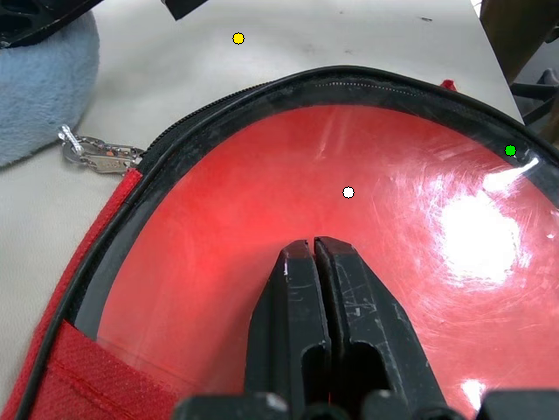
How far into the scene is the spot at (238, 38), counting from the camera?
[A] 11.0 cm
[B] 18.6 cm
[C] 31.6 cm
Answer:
B
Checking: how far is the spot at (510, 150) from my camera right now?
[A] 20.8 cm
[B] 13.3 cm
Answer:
B
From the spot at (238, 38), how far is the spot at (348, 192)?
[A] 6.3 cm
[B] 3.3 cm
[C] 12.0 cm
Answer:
C
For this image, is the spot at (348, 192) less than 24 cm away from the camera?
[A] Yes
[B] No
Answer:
A
